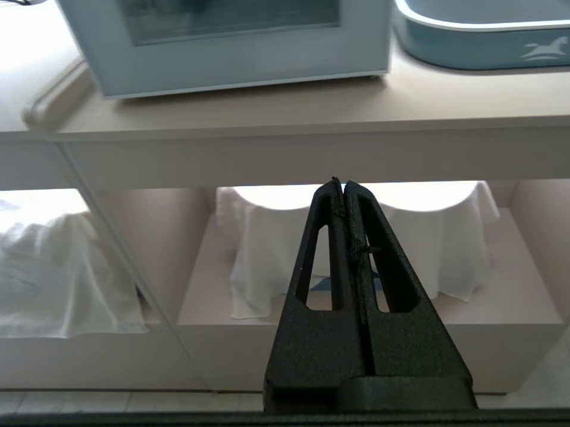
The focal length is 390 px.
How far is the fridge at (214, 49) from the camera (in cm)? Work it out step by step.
Real size ≈ 37.6 cm
Endpoints: (79, 49), (389, 49)
Size in pixels = 389 − 79 = 310 px
Distance from the camera = focal length × real size ÷ size in pixels = 390 × 37.6 ÷ 310 = 47.3 cm
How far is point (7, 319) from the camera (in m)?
0.865
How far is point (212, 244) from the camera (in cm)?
98.9
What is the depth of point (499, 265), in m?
0.906
